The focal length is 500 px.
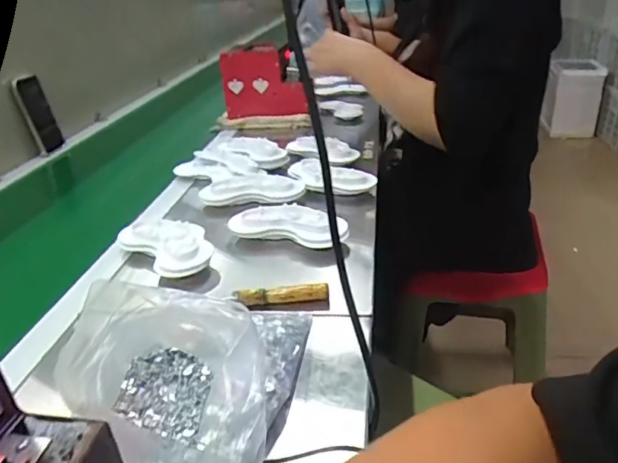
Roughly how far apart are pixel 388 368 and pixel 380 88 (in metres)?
0.45

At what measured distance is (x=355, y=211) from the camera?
2.362 feet

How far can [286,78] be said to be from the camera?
1.13 m

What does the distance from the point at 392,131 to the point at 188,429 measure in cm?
79.6

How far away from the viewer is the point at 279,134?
3.646 ft

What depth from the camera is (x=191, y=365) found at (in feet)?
1.40

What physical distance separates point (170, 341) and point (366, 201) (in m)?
0.41

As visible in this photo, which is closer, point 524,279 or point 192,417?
point 192,417

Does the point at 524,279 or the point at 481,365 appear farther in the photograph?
the point at 481,365

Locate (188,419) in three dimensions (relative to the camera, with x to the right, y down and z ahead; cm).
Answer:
(-8.7, 13.5, 36.3)

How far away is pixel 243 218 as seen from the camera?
25.30 inches

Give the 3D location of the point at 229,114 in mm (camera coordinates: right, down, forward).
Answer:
(-182, -272, 1160)

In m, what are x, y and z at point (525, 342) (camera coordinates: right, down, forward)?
(0.495, 0.254, 1.126)

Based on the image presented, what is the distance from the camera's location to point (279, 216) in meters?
0.64

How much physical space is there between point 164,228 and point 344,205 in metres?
0.25

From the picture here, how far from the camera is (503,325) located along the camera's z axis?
1.43 m

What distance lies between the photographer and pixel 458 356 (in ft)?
4.81

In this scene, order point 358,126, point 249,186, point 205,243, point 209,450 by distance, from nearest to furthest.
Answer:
point 209,450 < point 205,243 < point 249,186 < point 358,126

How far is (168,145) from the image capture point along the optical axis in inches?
63.70

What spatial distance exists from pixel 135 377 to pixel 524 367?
1.03 metres

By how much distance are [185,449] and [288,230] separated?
31.3 centimetres

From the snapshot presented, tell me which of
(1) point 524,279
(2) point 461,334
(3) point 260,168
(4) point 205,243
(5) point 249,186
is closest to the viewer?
(4) point 205,243

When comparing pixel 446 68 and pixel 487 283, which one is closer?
pixel 446 68
